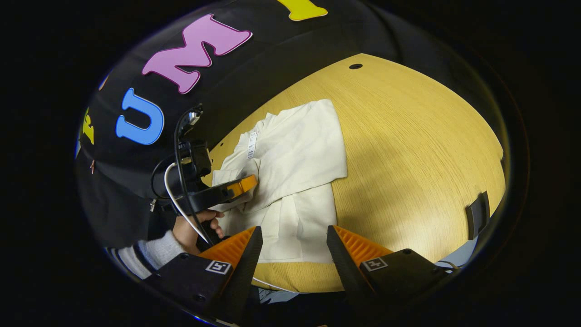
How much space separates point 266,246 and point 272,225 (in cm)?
5.8

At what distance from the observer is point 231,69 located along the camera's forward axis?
1.271 ft

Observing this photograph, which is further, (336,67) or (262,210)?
(336,67)

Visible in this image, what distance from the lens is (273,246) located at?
0.250 meters

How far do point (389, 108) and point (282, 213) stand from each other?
1.102ft

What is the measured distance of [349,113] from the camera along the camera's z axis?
11.85 inches

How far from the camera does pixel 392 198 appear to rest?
6.89 inches

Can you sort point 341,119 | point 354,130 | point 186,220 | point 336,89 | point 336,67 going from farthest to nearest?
point 336,67
point 336,89
point 341,119
point 354,130
point 186,220

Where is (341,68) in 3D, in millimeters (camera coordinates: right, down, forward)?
(198, -445, 428)

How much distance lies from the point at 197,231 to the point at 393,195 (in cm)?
29.6

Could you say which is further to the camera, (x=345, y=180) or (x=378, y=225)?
(x=345, y=180)

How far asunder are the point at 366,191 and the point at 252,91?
59.4cm

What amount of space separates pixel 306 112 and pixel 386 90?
0.776 feet

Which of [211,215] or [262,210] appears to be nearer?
[211,215]

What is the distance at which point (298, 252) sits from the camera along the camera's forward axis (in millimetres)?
212

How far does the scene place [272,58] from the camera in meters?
0.404

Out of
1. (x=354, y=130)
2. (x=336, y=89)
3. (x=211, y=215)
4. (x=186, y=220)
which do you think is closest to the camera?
(x=186, y=220)

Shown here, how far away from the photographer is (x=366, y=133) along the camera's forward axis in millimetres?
251

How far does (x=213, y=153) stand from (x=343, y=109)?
2.330ft

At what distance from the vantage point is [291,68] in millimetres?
472

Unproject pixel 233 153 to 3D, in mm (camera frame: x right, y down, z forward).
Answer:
(-222, -60, 532)

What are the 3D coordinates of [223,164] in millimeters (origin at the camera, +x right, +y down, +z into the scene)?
(-280, -11, 557)

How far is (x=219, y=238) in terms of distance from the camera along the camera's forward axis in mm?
213
